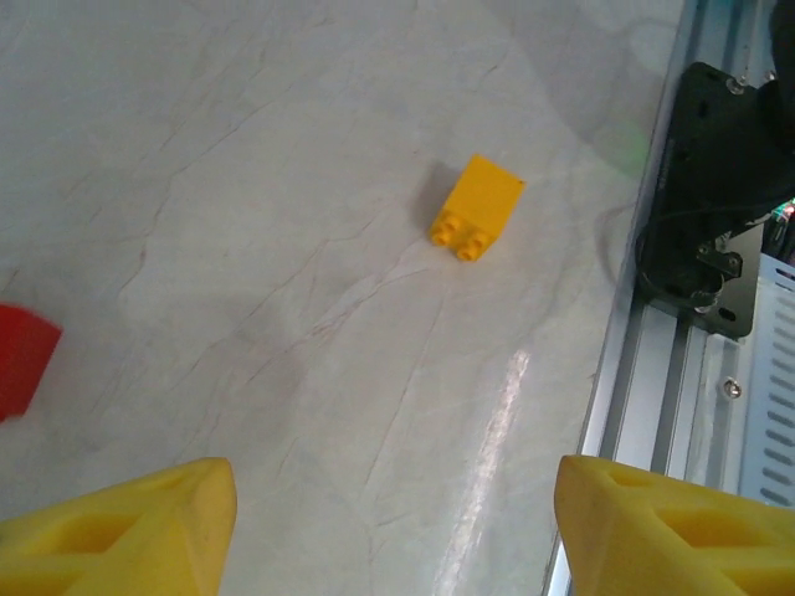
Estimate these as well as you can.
Input: If a tape measure were stretched from the yellow brick at x=476, y=207 to the red brick at x=22, y=358, which way would it unroll in the image, right or left?
Output: left
Input: If the camera rolled a half turn around its lens axis, which side of the image would the red brick at x=22, y=358 be on, left or right?
Output: right
